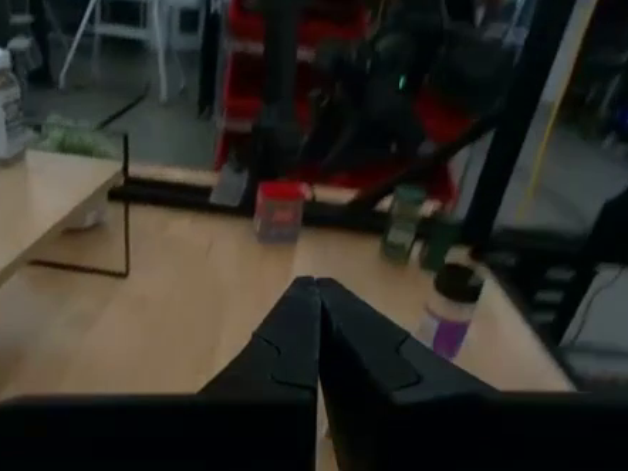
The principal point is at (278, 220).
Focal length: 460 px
Give three numbers, x, y, z, in mm: the position of the purple-labelled jar relative to the camera, with axes x forward, y left, z up. (445, -167, -86)
